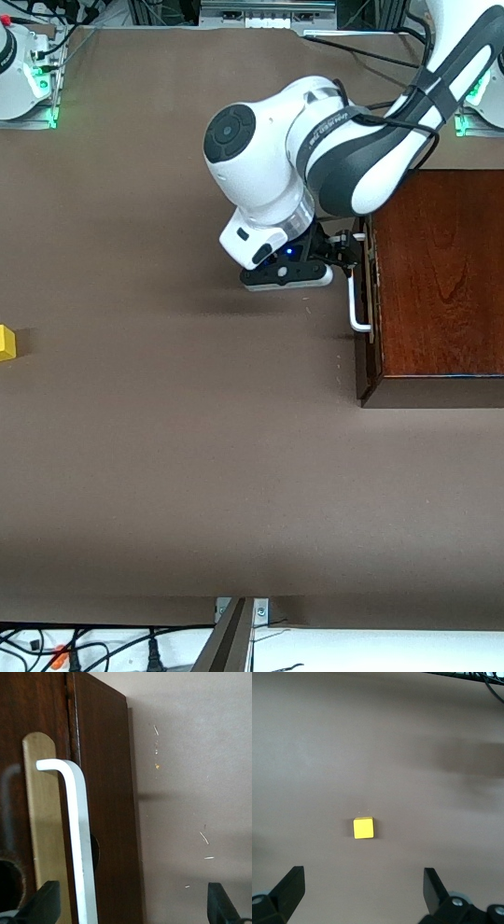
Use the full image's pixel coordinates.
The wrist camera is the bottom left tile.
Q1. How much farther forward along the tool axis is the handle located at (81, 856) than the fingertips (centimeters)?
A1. 0.6

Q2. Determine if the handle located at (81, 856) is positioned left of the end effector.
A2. yep

